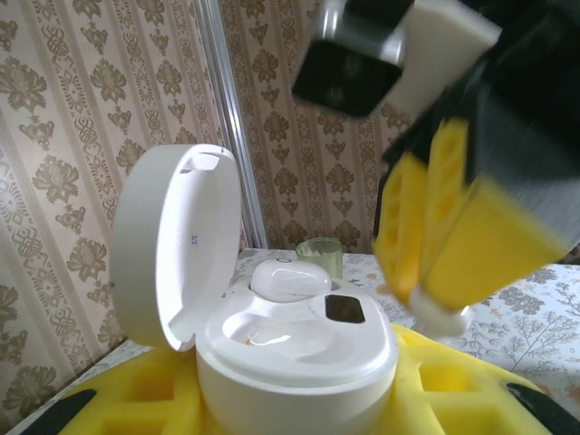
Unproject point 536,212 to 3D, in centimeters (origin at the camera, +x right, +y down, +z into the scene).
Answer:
(7.1, -0.2, 10.1)

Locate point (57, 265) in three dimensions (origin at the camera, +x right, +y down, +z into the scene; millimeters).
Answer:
(-359, 72, 534)

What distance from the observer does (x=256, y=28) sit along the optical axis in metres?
0.770

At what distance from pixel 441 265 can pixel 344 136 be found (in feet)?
2.261

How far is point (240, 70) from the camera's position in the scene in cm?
82.3

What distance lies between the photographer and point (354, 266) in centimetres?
73.1

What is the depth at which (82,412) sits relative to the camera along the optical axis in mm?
55

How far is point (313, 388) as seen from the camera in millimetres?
53

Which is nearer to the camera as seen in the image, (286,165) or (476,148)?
(476,148)

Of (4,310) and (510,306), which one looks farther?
(510,306)

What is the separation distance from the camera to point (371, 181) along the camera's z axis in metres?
0.774

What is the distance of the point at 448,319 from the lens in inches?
4.29

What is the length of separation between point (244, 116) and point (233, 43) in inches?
6.41

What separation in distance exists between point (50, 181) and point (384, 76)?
1.814 ft

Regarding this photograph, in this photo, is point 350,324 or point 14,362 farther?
point 14,362

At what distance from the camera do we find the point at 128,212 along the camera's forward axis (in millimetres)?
57

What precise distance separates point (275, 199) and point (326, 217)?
0.478 ft

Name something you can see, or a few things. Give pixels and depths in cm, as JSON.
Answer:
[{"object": "white charging case", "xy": [299, 362], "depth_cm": 5.7}]
